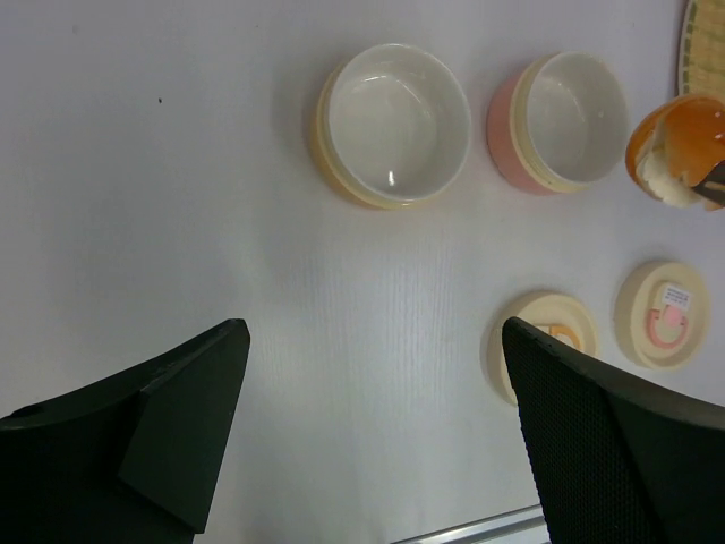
Measured from the camera, the farther of the spot at pixel 435,453 and the spot at pixel 232,45 is the spot at pixel 435,453.
The depth of the spot at pixel 49,319 is 289 millimeters.
The distance between the lens and the spot at pixel 449,79 is 318 millimeters.
